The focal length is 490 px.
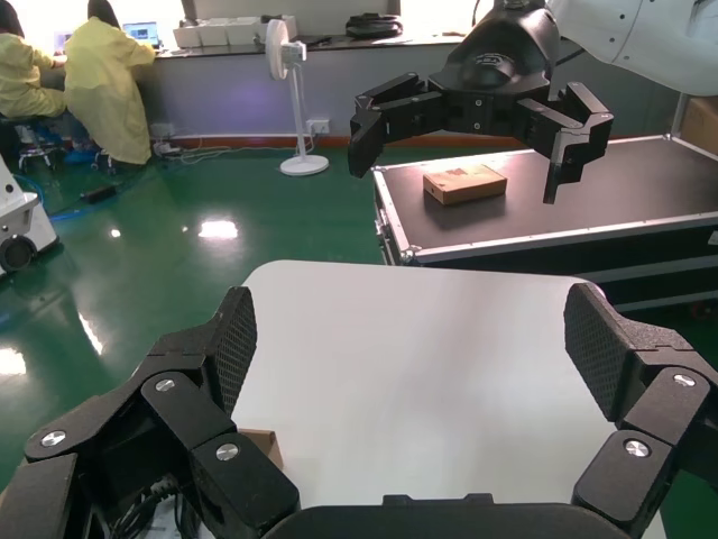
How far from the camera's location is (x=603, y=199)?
63.84 inches

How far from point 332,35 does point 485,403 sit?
3.496m

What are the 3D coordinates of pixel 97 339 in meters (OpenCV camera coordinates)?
(-1.054, 0.283, 1.996)

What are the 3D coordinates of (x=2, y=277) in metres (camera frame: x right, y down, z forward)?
(-1.687, 0.041, 2.361)

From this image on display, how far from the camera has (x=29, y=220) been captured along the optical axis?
8.229ft

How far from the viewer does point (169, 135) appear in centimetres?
392.4

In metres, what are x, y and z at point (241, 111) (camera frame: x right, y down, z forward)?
(-0.895, -1.208, 3.785)

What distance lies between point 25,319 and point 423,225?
1755 millimetres

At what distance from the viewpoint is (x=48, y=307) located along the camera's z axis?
217.6 cm

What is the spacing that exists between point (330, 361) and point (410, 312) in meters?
0.150

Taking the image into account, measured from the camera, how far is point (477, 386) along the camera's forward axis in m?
0.606

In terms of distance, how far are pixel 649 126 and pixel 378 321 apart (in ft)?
11.138

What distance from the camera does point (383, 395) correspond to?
0.600 metres

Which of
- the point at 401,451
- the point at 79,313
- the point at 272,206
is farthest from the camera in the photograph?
the point at 272,206

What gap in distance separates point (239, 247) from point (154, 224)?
0.594 metres

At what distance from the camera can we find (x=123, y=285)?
2312mm

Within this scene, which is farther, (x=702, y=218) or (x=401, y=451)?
(x=702, y=218)

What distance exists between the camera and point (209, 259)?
99.52 inches

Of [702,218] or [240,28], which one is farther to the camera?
[240,28]

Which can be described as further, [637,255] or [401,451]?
[637,255]

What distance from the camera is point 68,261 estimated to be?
98.18 inches

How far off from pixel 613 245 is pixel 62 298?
2254 millimetres

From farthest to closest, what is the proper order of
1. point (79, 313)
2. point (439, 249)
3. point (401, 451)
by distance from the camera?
1. point (79, 313)
2. point (439, 249)
3. point (401, 451)
